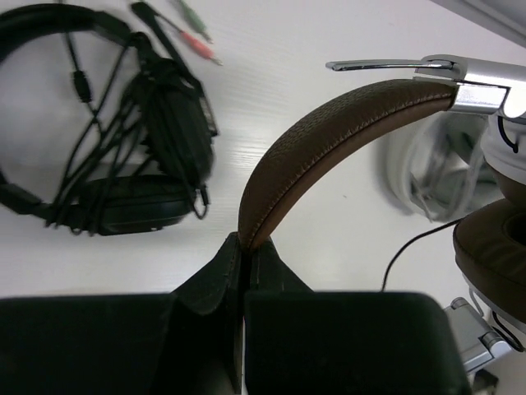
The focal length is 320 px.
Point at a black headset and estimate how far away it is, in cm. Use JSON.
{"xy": [113, 205], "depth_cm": 22.7}
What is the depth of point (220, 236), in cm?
34.9
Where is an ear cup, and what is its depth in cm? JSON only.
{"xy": [490, 236], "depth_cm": 15.0}
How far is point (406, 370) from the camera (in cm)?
2.9
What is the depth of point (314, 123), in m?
0.105
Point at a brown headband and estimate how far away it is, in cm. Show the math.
Position in the image: (364, 114)
Endpoints: (239, 212), (420, 80)
Span in pixels = sqrt((420 - 239)^2 + (212 - 80)^2) = 224 px
Real span ≈ 7.4 cm
Distance = focal length * real span / span in pixels = 320 * 7.4 / 224 = 10.6 cm
